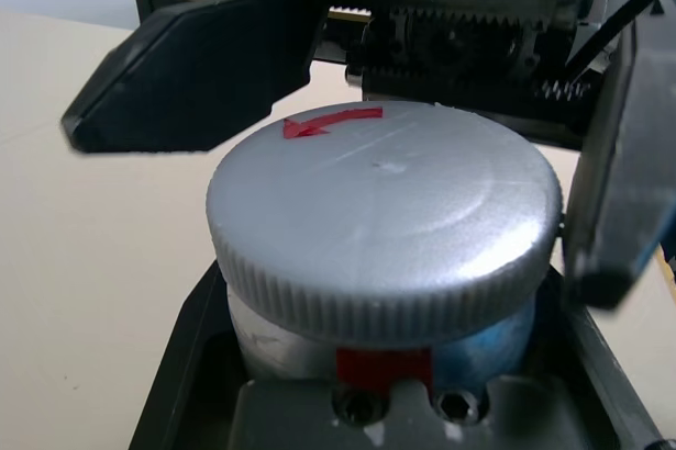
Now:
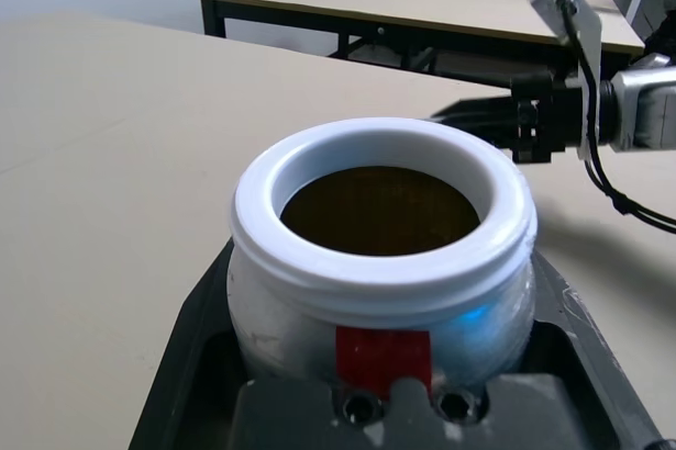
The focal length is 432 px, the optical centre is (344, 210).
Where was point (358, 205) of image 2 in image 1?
moved
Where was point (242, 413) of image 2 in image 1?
on the gripper
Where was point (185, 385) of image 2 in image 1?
on the gripper
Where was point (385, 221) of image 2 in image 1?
moved
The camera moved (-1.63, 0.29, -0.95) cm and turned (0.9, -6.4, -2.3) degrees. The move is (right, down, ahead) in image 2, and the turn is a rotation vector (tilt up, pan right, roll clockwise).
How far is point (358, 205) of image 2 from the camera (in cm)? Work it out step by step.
In image 1: it moved, so can't triangulate
Depth by eye ≈ 9.8 cm
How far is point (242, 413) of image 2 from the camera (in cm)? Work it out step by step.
In image 1: it moves with the camera, so can't triangulate
Depth by eye ≈ 6.0 cm
